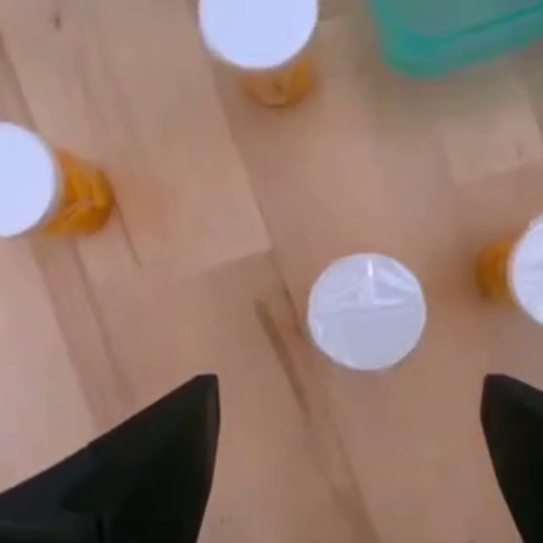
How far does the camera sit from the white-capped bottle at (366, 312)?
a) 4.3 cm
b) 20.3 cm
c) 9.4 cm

b) 20.3 cm

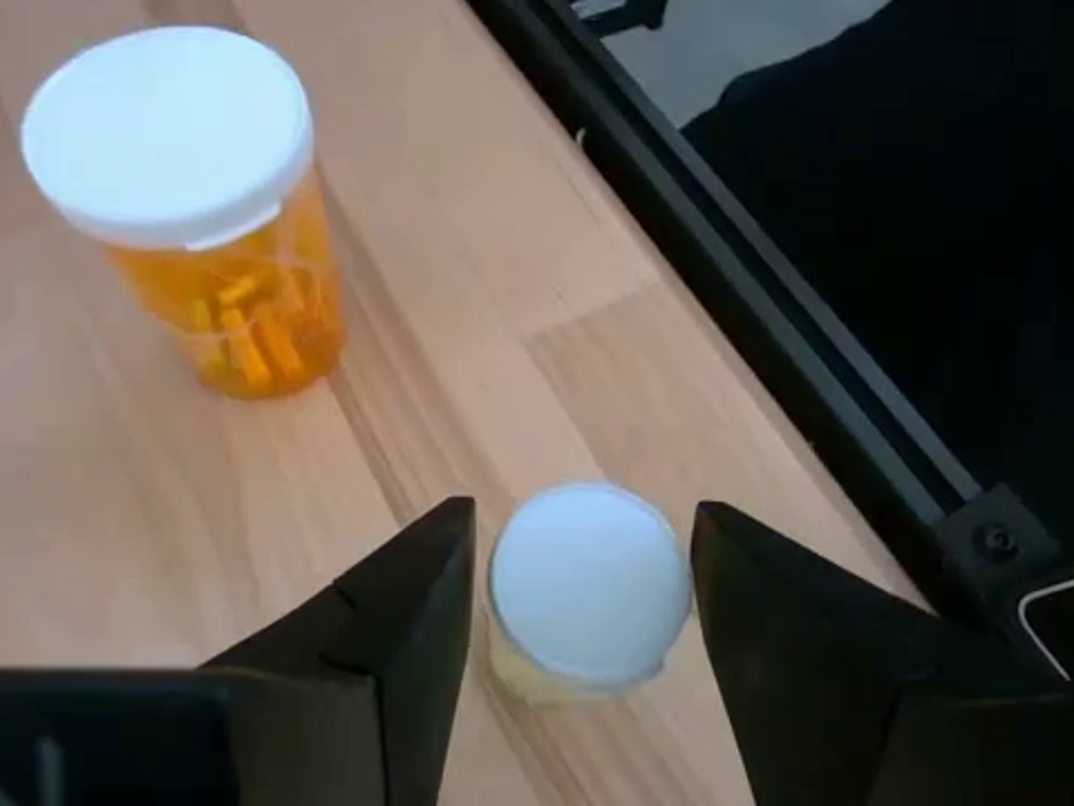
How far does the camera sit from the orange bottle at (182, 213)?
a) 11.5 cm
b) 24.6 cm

a) 11.5 cm

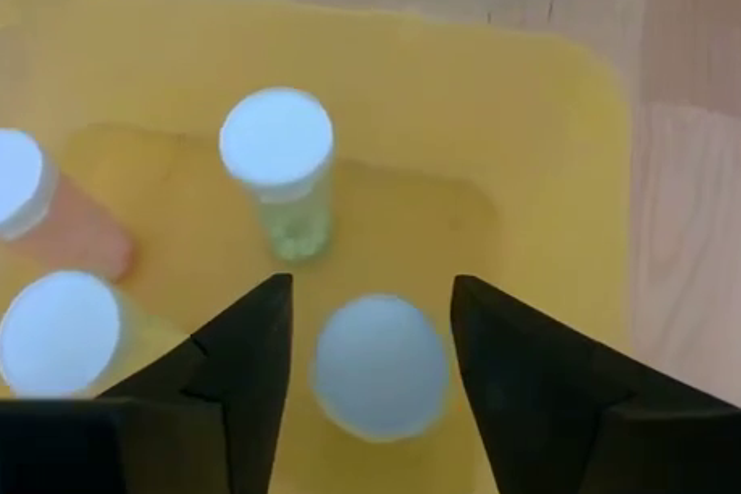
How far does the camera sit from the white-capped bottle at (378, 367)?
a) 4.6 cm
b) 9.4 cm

b) 9.4 cm

